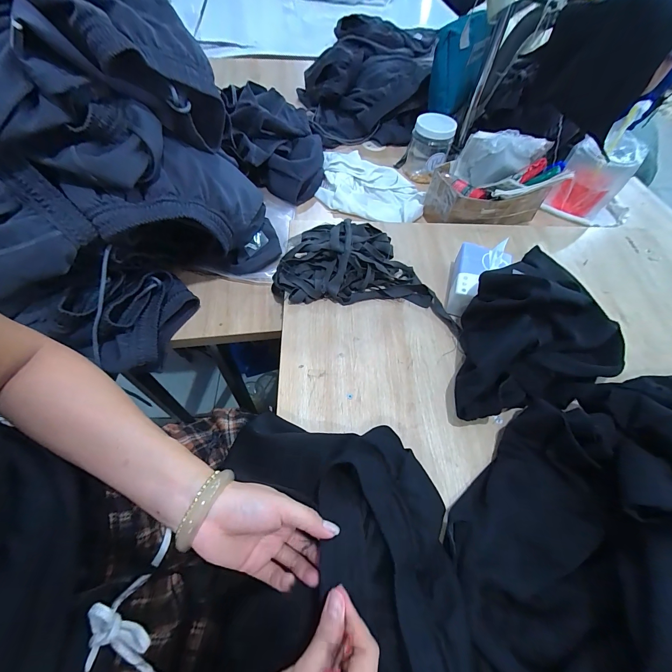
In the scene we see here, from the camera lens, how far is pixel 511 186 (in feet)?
1.941

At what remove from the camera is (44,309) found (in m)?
0.410

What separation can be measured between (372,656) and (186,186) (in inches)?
21.59

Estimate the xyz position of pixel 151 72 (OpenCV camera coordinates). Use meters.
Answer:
(-0.229, -0.327, 0.398)

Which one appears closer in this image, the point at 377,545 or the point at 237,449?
the point at 377,545

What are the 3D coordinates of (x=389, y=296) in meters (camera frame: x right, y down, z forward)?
(0.088, -0.066, 0.533)

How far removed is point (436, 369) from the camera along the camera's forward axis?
0.470 meters

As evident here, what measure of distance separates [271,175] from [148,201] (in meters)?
0.340

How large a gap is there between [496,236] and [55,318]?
74.4 cm

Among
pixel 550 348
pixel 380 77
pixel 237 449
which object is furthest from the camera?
pixel 380 77

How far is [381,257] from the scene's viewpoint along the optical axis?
1.744 ft

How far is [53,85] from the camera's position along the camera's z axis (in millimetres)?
354

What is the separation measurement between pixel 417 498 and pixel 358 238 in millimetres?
385

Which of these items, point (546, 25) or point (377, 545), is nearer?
point (377, 545)

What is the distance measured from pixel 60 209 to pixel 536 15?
87.1 cm

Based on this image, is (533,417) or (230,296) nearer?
(533,417)

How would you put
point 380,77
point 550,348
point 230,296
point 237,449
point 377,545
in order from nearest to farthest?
1. point 377,545
2. point 237,449
3. point 550,348
4. point 230,296
5. point 380,77

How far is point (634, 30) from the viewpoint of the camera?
541 millimetres

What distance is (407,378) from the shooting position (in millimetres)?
461

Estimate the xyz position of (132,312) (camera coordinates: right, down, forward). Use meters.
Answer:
(-0.306, -0.035, 0.483)

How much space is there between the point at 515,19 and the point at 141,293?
0.857 m

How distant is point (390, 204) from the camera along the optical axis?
0.732 metres

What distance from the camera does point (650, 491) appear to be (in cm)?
30.3
